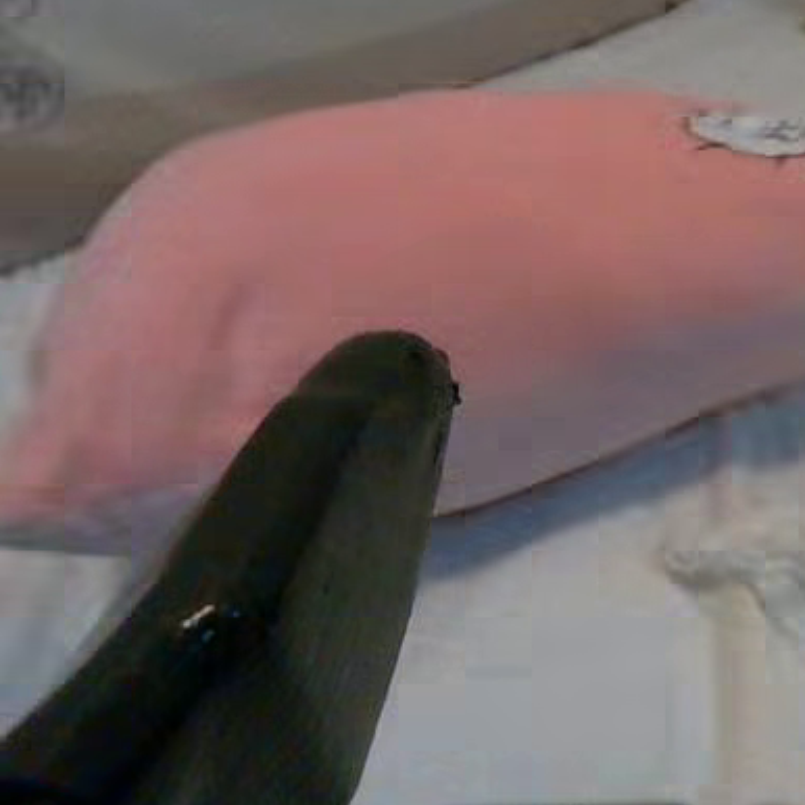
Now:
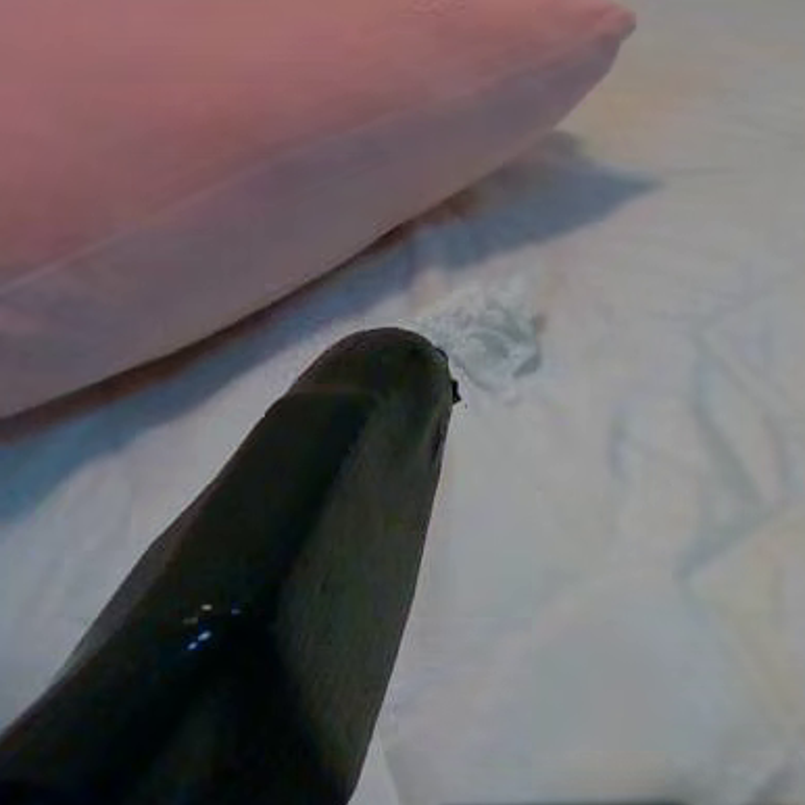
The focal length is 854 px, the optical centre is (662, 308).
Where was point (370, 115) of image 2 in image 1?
[721, 308]
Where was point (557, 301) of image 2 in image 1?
out of view
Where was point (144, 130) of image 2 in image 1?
[510, 296]
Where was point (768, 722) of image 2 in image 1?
out of view
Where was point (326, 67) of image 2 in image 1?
[689, 253]
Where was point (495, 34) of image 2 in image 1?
out of view
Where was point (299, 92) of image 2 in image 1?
[659, 276]
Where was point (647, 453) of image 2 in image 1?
out of view
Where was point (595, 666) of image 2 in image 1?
out of view
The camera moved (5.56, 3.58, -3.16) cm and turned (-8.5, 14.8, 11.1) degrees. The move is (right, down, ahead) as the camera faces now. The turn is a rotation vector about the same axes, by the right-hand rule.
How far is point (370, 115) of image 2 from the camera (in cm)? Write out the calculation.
Same point in image 1: (721, 308)
Lens distortion: small
With the camera's turn undone = (721, 308) rotated by (8.5, -14.8, -11.1) degrees = (485, 190)
Parallax in x = 485 - 370 = 115 px
Pixels from centre = 485 - 662 = -177 px
Depth = (focal length * move right - pixels from centre * move ahead) / parallax = (854 * 5.56 - (-177) * (-3.16)) / 115 = (4748.24 - 559.32) / 115 = 4188.92 / 115 = 36.4 cm
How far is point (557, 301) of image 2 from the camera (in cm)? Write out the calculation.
Same point in image 1: out of view, so can't triangulate
Estimated depth ~ 41.3 cm
